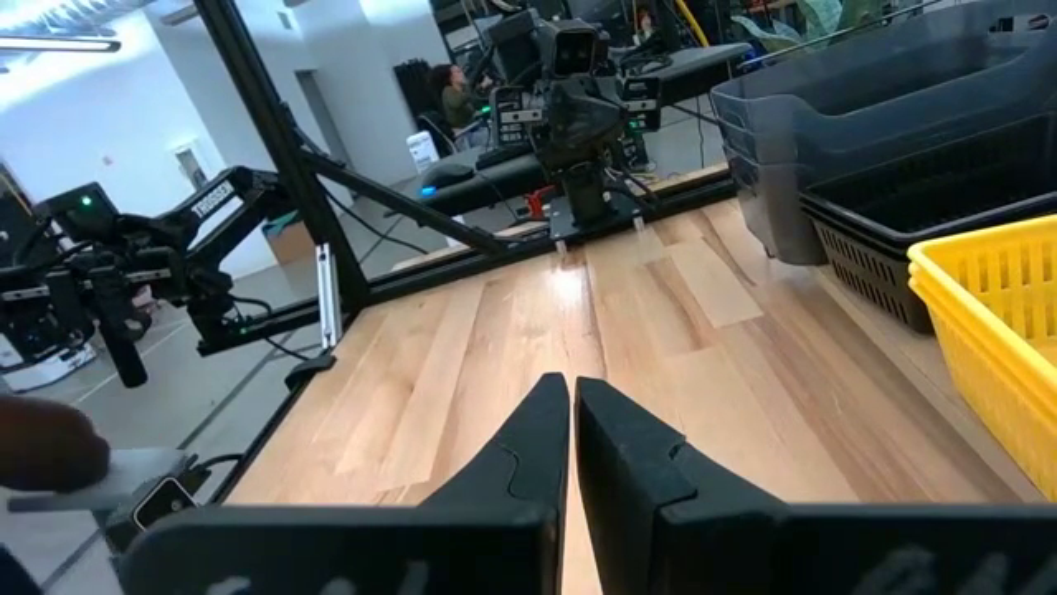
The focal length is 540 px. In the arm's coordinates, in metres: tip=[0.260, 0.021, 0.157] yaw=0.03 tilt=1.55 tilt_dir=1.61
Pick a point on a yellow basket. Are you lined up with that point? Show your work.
Yellow basket: at (981, 271)
Where the gripper would land if lowered straight down: below the image
Offset right in the image ≈ 0.173 m
Offset up in the image ≈ 0.123 m
Image right, in the arm's axes = (cos(yaw), sin(yaw)) = (cos(0.03), sin(0.03)) = (1.000, 0.030)
Image up, in the arm's axes = (-sin(yaw), cos(yaw)) = (-0.030, 1.000)
Move = offset right × image right + offset up × image up = 0.173 × (1.000, 0.030) + 0.123 × (-0.030, 1.000) = (0.169, 0.128) m
New position = tip + move = (0.260, 0.021) + (0.169, 0.128) = (0.429, 0.149) m
Length of the move = √(0.169² + 0.128²) = 0.212 m
Lined up (within 0.02 m)? 0.212 ≥ 0.02, so no
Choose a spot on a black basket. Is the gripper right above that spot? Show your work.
Black basket: at (937, 182)
Where the gripper would land if lowered straight down: below the image
Offset right in the image ≈ 0.277 m
Offset up in the image ≈ 0.302 m
Image right, in the arm's axes = (cos(yaw), sin(yaw)) = (cos(0.03), sin(0.03)) = (1.000, 0.030)
Image up, in the arm's axes = (-sin(yaw), cos(yaw)) = (-0.030, 1.000)
Move = offset right × image right + offset up × image up = 0.277 × (1.000, 0.030) + 0.302 × (-0.030, 1.000) = (0.268, 0.310) m
New position = tip + move = (0.260, 0.021) + (0.268, 0.310) = (0.528, 0.331) m
Length of the move = √(0.268² + 0.310²) = 0.410 m
Lined up (within 0.02 m)? 0.410 ≥ 0.02, so no
